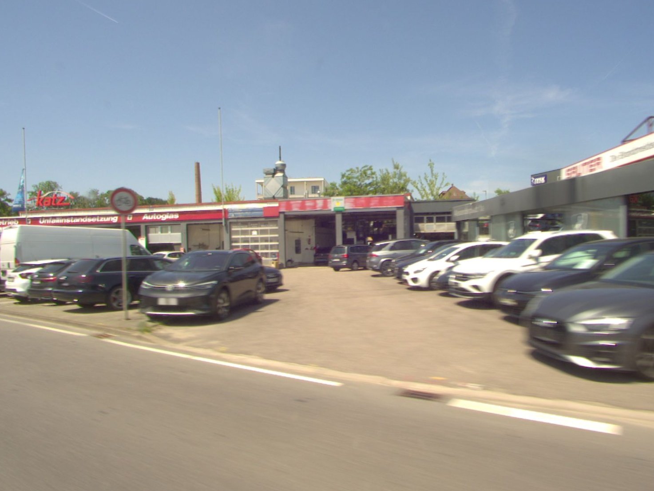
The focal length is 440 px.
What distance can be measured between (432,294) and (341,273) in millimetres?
12572

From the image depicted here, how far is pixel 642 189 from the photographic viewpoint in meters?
10.7

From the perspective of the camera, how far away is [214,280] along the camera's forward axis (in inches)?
404

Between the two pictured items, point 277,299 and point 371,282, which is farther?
point 371,282

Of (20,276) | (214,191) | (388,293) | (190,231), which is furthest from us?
(214,191)

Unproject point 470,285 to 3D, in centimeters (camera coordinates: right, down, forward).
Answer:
(335, 90, 995)

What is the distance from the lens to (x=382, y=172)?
52271mm

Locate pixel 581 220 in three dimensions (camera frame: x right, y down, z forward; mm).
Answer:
(8118, -774, 13381)

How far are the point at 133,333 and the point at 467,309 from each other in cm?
725

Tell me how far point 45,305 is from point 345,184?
42.6 m

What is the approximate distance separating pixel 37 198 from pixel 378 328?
5086 centimetres

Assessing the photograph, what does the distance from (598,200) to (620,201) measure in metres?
0.78

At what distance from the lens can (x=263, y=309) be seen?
12.1m

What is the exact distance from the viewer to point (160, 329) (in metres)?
9.65

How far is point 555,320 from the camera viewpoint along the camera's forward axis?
5.14m

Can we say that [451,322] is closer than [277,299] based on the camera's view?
Yes

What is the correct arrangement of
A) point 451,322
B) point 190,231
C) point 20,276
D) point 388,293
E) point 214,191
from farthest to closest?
1. point 214,191
2. point 190,231
3. point 20,276
4. point 388,293
5. point 451,322

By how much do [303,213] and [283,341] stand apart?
1028 inches

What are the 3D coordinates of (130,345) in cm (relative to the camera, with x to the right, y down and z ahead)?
(-353, 174, 809)

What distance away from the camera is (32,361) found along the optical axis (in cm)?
692

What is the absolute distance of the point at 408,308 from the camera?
1095 cm

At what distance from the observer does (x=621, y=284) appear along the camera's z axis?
574 cm

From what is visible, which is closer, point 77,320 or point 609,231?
point 77,320
